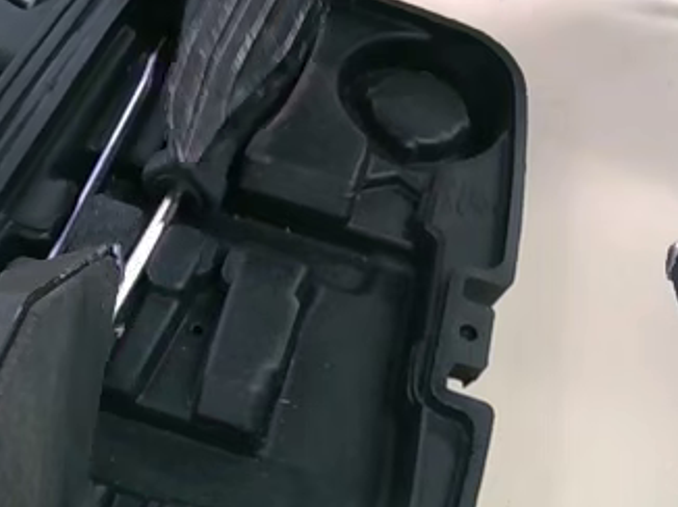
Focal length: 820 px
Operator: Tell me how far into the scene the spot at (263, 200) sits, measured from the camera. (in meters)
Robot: ~0.243 m.
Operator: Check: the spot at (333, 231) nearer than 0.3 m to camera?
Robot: Yep.
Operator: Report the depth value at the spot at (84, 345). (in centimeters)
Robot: ~9.1 cm.
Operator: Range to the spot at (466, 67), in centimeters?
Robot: ~28.8 cm.
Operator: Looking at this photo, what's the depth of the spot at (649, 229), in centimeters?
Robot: ~28.9 cm.
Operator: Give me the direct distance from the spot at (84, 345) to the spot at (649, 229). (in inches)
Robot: ~9.5 in.
